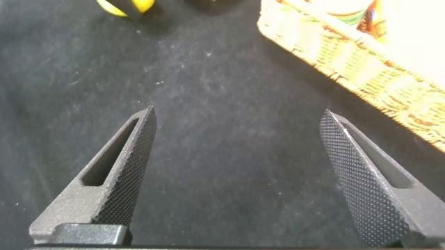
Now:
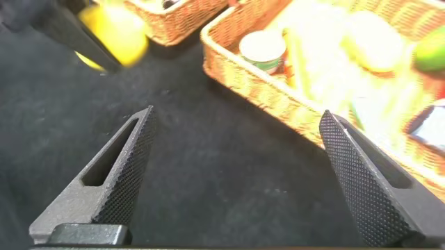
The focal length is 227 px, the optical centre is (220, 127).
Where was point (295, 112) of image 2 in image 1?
[389, 84]
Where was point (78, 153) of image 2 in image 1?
[110, 121]
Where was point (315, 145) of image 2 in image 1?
[409, 132]
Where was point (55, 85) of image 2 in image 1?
[89, 44]
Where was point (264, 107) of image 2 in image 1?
[338, 78]
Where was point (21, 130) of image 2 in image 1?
[54, 92]
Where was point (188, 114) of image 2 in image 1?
[237, 83]
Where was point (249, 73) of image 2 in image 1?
[325, 29]
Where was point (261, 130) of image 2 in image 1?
[331, 107]
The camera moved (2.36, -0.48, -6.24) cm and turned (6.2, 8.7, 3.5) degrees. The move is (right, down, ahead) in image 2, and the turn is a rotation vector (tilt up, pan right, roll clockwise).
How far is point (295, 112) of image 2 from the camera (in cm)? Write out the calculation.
In image 1: (389, 84)
Lens distortion: small
Without the rotation = (389, 84) rotated by (-6.2, -8.7, -3.5) degrees = (337, 104)
Shift in x = 337 - 295 = 42 px
Pixels from centre = 337 - 220 = 117 px
Depth = (focal length * move right - pixels from centre * move ahead) / shift = (227 * 2.36 - 117 * (-6.24)) / 42 = (535.72 - (-730.08)) / 42 = 1265.8 / 42 = 30.1 cm
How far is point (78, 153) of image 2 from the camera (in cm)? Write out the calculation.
In image 1: (110, 121)
Lens distortion: small
Without the rotation = (110, 121) rotated by (-6.2, -8.7, -3.5) degrees = (64, 155)
Shift in x = 64 - 78 = -14 px
Pixels from centre = 64 - 220 = -156 px
Depth = (focal length * move right - pixels from centre * move ahead) / shift = (227 * 2.36 - (-156) * (-6.24)) / (-14) = (535.72 - 973.44) / (-14) = -437.72 / (-14) = 31.3 cm
